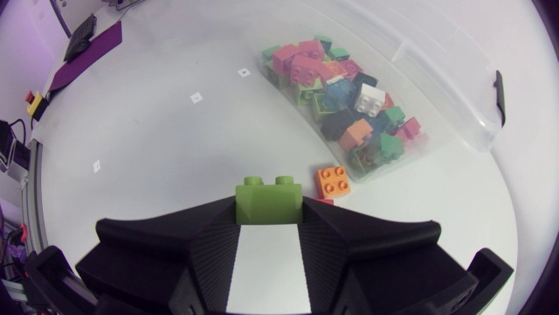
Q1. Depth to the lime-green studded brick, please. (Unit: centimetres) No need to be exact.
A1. 9

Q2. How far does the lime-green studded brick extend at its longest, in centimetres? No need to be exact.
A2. 3

